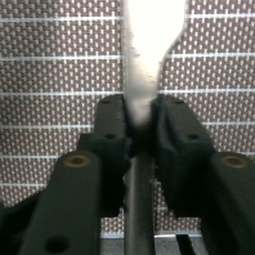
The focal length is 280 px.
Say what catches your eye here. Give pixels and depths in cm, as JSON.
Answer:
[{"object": "table knife", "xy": [144, 72], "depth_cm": 9.2}, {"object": "brown woven placemat", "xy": [246, 72], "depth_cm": 10.1}]

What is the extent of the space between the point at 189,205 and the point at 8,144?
2.90 inches

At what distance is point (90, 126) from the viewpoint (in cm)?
10.8

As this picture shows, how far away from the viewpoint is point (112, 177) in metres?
0.079

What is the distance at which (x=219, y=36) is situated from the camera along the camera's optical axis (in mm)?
96

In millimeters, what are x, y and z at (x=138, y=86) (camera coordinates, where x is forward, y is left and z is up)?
(93, -4, 13)

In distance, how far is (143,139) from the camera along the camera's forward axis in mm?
96

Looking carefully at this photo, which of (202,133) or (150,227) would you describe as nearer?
(202,133)

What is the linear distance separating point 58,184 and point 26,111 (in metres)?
0.052

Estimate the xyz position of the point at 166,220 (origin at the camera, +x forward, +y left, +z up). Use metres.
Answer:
(0.119, -0.017, -0.040)

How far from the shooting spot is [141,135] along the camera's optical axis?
3.76 inches

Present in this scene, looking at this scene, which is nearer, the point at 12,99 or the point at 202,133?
the point at 202,133

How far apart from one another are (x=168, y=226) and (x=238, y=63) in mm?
72

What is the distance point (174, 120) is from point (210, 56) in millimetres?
31

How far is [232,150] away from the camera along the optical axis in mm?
113

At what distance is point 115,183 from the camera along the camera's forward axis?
7.9 centimetres

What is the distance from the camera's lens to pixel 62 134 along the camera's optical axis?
0.109 meters
